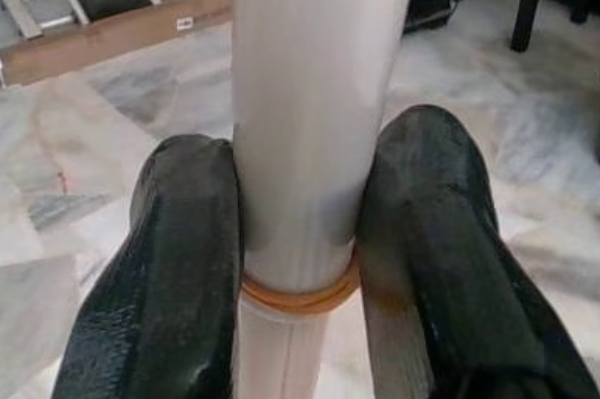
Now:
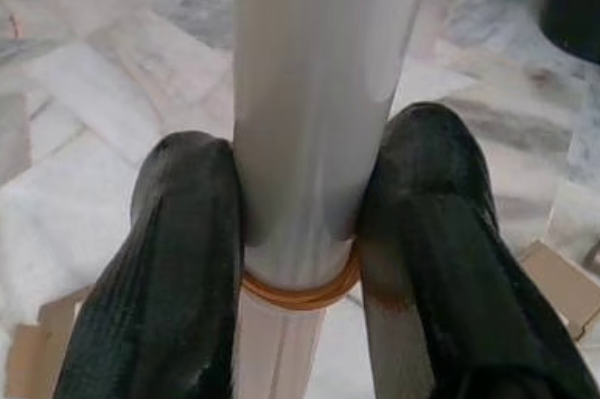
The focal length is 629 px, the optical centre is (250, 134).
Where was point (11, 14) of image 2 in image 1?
[60, 169]
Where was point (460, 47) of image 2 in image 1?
[516, 186]
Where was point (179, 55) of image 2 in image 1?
hidden
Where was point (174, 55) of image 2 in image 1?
hidden
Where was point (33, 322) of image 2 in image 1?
out of view
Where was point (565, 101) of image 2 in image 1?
out of view
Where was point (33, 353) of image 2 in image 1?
out of view
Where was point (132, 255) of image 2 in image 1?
on the gripper
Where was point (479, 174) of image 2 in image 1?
on the gripper
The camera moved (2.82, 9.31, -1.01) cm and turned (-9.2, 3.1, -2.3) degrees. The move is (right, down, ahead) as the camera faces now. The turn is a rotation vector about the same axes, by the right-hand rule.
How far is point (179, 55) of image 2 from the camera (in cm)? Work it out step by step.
Same point in image 1: hidden, so can't triangulate
Estimated depth ≈ 116.4 cm
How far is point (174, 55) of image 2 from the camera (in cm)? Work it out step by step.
Same point in image 1: hidden, so can't triangulate
Estimated depth ≈ 116.4 cm
